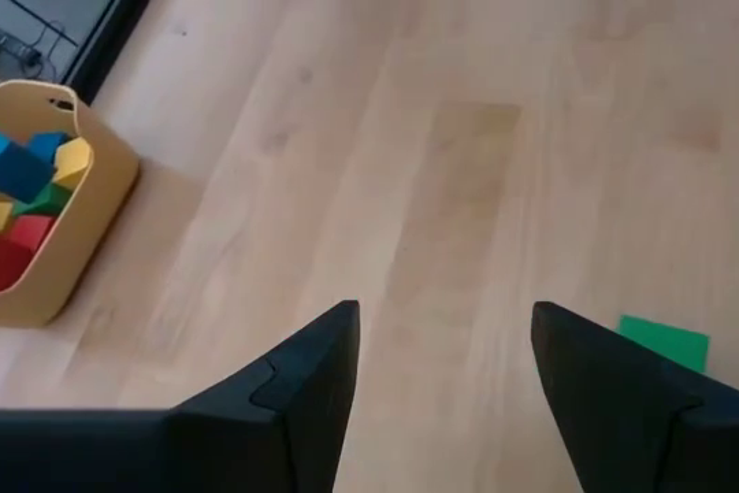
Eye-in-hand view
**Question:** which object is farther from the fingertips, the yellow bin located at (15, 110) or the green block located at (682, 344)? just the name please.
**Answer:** the yellow bin

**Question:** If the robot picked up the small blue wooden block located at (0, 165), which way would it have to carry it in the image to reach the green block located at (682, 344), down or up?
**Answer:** down

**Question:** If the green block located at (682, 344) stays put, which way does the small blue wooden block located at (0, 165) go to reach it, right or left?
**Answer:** right

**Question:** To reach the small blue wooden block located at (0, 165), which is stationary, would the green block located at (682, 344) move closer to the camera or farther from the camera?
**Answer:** farther

